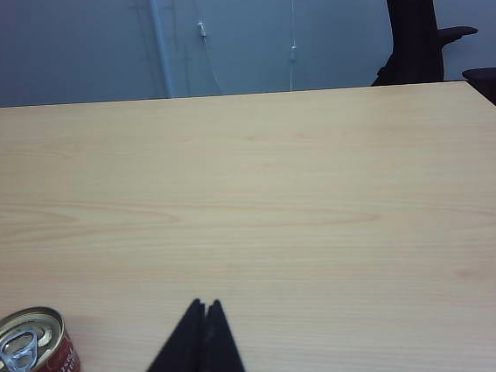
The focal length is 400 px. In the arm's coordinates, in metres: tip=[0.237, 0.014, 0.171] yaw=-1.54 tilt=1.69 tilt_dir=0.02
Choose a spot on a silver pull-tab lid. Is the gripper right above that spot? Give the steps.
Silver pull-tab lid: at (16, 350)
Going straight down, the gripper lands: below the image
Offset right in the image ≈ -0.139 m
Offset up in the image ≈ 0.093 m
Image right, in the arm's axes = (cos(yaw), sin(yaw)) = (cos(-1.54), sin(-1.54)) = (0.031, -1.000)
Image up, in the arm's axes = (-sin(yaw), cos(yaw)) = (1.000, 0.031)
Move = offset right × image right + offset up × image up = -0.139 × (0.031, -1.000) + 0.093 × (1.000, 0.031) = (0.089, 0.142) m
New position = tip + move = (0.237, 0.014) + (0.089, 0.142) = (0.326, 0.156) m
Distance to move = √(0.089² + 0.142²) = 0.168 m
Lined up (within 0.02 m)? 0.168 ≥ 0.02, so no
